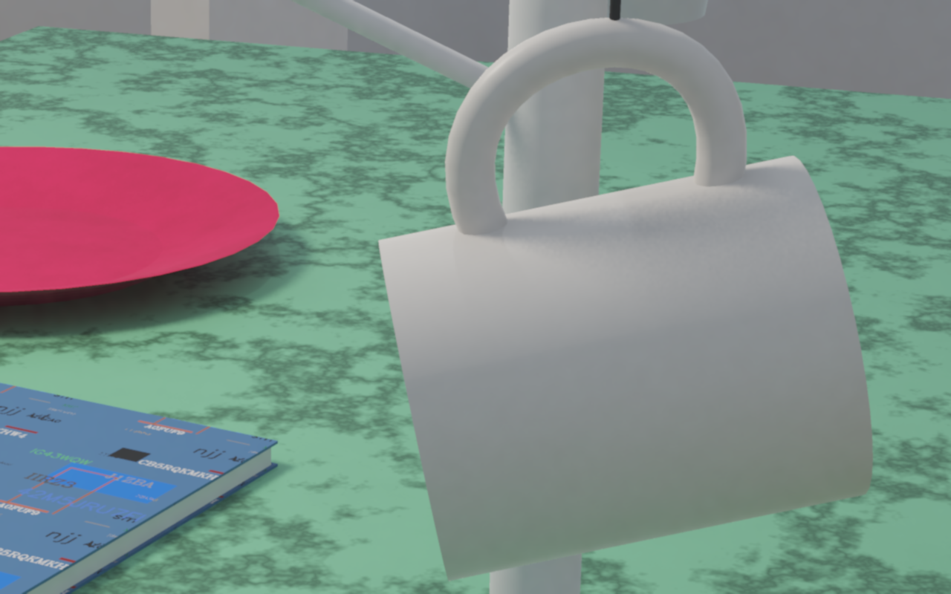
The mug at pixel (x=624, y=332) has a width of 8.6 centimetres.
